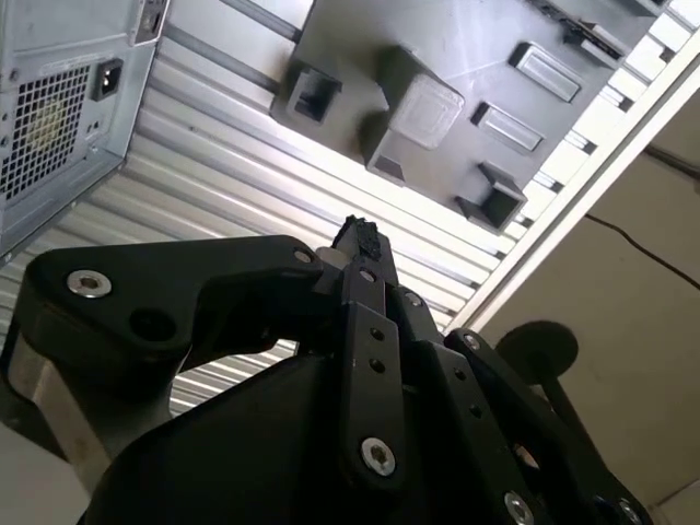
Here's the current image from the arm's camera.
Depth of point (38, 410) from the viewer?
Depth: 7.5 cm.
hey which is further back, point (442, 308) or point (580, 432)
Probably point (580, 432).
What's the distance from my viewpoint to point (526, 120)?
Around 33.5 cm.
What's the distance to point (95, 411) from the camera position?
Maybe 6.4 cm.
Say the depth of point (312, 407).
Roughly 7.5 cm.
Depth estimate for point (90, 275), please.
The camera is 7.1 cm from point (90, 275).
